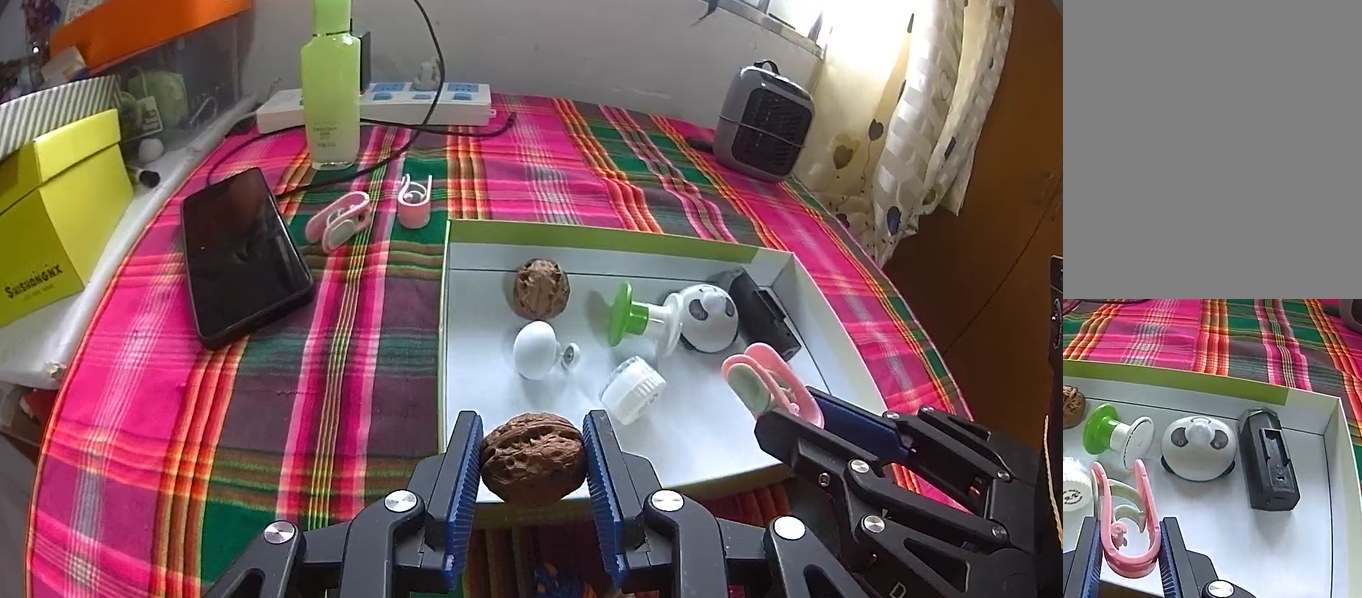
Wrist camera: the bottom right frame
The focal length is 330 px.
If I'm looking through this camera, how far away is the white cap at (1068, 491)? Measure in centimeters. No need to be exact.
Its depth is about 16 centimeters.

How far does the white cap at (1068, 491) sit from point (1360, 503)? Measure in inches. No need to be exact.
Roughly 6 inches.

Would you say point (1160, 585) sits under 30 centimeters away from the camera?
Yes.

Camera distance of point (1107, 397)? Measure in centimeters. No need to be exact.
23 centimeters or so.

